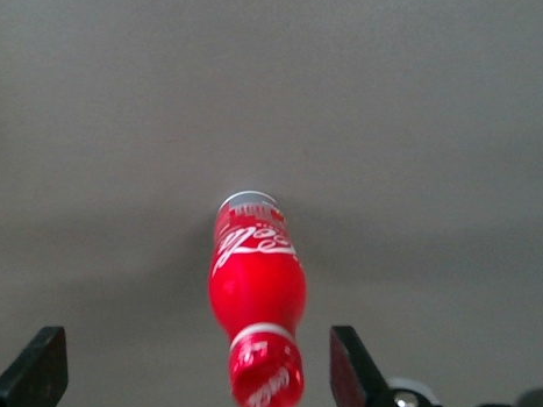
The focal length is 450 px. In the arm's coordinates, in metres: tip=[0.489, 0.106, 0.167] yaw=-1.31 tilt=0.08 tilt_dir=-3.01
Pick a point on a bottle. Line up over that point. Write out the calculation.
Bottle: pixel (256, 291)
Where the gripper would land: (211, 203)
Error right in the image: about 0.025 m
Error up in the image: about 0.000 m
Image right, in the arm's axes = (cos(yaw), sin(yaw)) = (cos(-1.31), sin(-1.31)) = (0.258, -0.966)
Image up, in the arm's axes = (-sin(yaw), cos(yaw)) = (0.966, 0.258)
Move = error right * image right + error up * image up = 0.025 * (0.258, -0.966) + 0.000 * (0.966, 0.258) = (0.006, -0.024) m
New position = tip + move = (0.489, 0.106) + (0.006, -0.024) = (0.495, 0.082) m
Length of the move = sqrt(0.006^2 + (-0.024)^2) = 0.025 m
Already lined up (within 0.02 m)? 0.025 >= 0.02, so no
